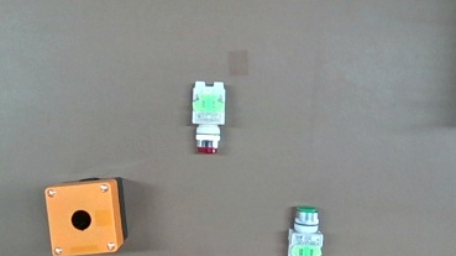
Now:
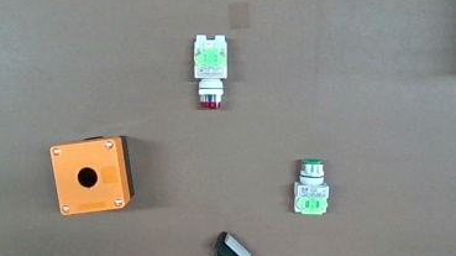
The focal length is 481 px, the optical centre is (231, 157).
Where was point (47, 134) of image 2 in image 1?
[43, 173]
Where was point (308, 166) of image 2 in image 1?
[303, 214]
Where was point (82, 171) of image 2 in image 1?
[76, 213]
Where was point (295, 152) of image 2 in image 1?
[291, 199]
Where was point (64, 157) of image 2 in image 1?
[59, 199]
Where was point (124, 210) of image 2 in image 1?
[116, 254]
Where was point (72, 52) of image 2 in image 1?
[72, 94]
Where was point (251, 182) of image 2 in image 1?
[245, 228]
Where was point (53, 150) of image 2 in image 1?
[48, 191]
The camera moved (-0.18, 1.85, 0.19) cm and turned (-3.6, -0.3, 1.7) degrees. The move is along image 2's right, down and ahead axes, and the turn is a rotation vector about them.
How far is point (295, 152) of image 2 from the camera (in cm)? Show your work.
Match in image 1: (291, 199)
Lens distortion: small
Without the rotation = (291, 199) rotated by (3.6, 0.3, -1.7) degrees = (294, 167)
Disparity in y = 167 - 152 = 15 px
Pixels from centre = 167 - 157 = 10 px
Depth = (focal length × move down - pixels from centre × move ahead) / disparity = (481 × 1.85 - 10 × 0.19) / 15 = (889.85 - 1.9) / 15 = 887.95 / 15 = 59.2 cm
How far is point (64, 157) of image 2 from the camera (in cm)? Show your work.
Match in image 1: (59, 199)
Lens distortion: small
Without the rotation = (59, 199) rotated by (3.6, 0.3, -1.7) degrees = (63, 174)
Disparity in y = 174 - 157 = 17 px
Pixels from centre = 174 - 157 = 17 px
Depth = (focal length × move down - pixels from centre × move ahead) / disparity = (481 × 1.85 - 17 × 0.19) / 17 = (889.85 - 3.23) / 17 = 886.62 / 17 = 52.2 cm
